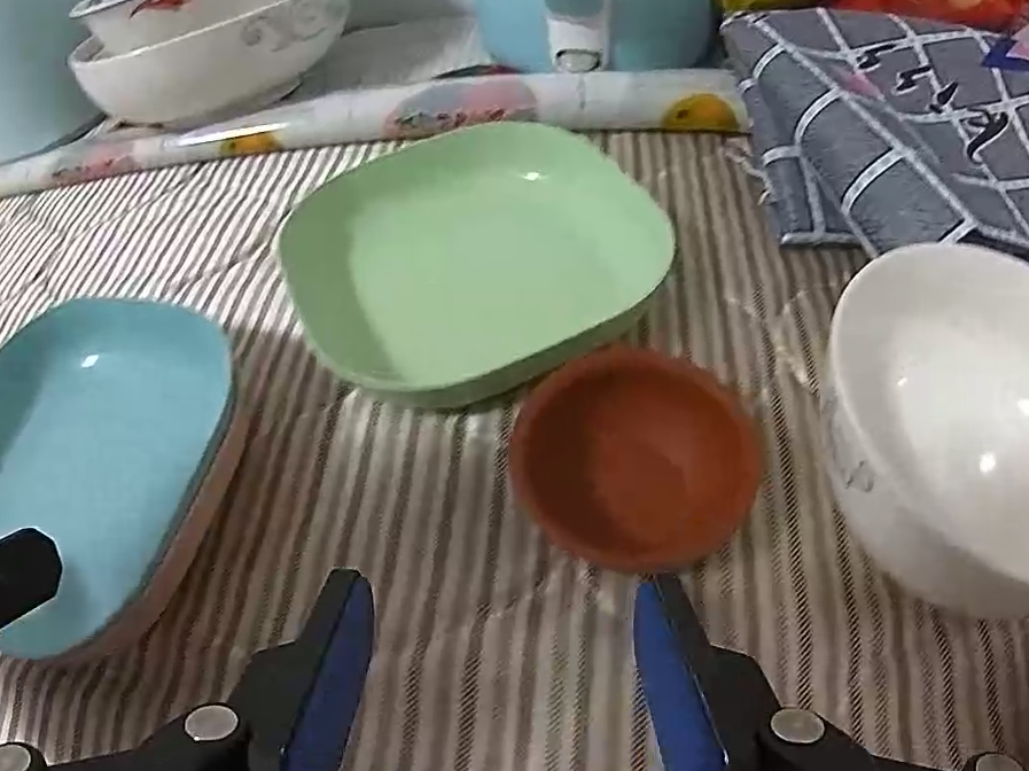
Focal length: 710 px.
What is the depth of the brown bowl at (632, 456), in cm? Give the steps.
True span ~ 7.2 cm
Edges: (515, 421), (754, 501)
Span in pixels = sqrt((754 - 515)**2 + (501 - 421)**2) = 252 px
Distance from the camera = focal length * true span / span in pixels = 710 * 7.2 / 252 = 20.3 cm
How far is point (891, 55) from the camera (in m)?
0.271
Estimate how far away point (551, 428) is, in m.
0.211
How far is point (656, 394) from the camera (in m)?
0.216
